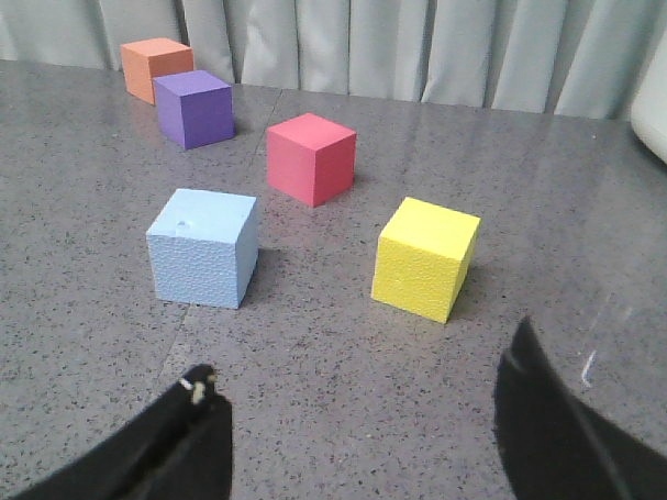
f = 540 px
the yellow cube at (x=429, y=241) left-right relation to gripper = Right.
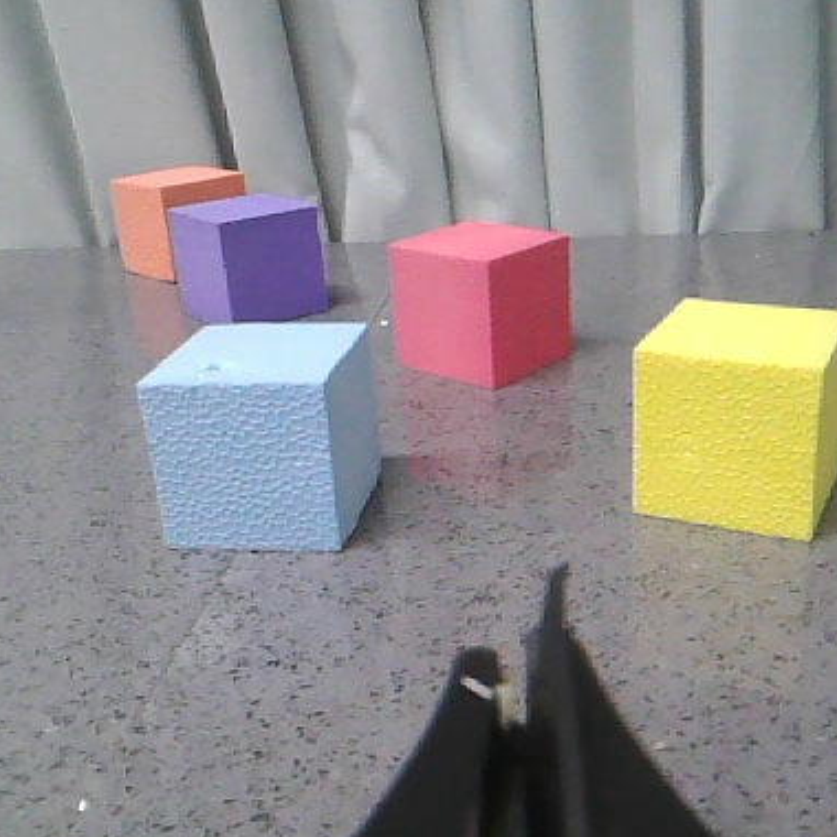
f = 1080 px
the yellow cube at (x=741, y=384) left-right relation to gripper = Right.
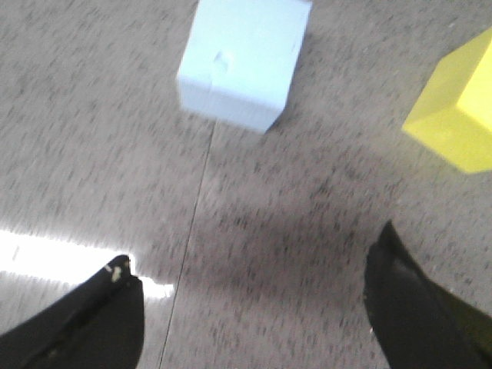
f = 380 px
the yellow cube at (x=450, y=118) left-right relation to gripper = Right.
